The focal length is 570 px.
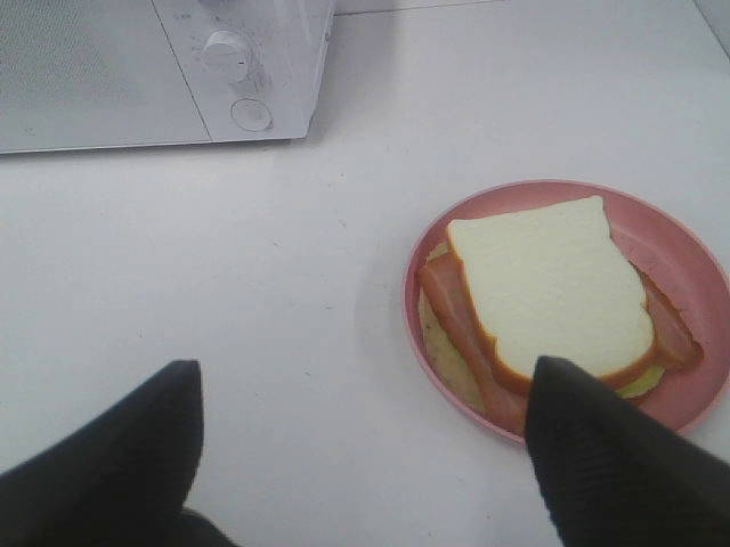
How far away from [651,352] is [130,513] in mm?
319

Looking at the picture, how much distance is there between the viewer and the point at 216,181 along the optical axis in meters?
0.534

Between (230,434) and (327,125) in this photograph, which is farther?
(327,125)

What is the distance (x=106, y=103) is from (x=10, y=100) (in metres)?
0.088

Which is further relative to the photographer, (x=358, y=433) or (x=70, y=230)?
(x=70, y=230)

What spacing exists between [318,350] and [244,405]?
62 millimetres

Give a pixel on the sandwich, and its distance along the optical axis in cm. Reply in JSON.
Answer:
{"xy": [549, 285], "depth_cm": 36.5}

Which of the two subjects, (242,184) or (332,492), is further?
(242,184)

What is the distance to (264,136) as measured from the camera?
529mm

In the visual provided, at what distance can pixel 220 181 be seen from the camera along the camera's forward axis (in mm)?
533

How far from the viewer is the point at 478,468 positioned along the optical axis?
13.54 inches

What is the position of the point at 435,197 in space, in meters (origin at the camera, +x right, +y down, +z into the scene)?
(0.060, -0.046, 0.487)

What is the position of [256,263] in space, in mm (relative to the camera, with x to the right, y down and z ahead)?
(-89, 10, 466)

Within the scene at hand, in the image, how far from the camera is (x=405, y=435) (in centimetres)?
36.2

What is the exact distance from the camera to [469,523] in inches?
12.82

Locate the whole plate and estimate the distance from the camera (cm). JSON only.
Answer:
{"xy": [684, 246], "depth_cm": 39.3}

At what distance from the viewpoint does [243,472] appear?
14.17 inches

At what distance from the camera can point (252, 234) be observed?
48.7 centimetres

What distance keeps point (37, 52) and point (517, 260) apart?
0.420m
